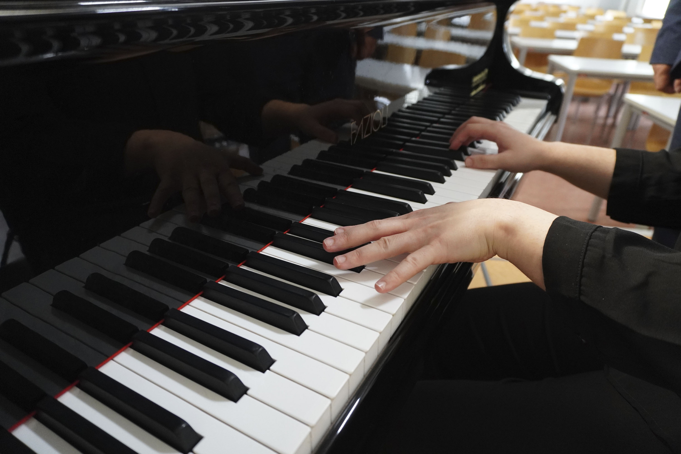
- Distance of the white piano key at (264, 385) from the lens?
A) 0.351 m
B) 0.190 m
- A)
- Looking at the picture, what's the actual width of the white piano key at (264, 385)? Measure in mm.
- 19 mm
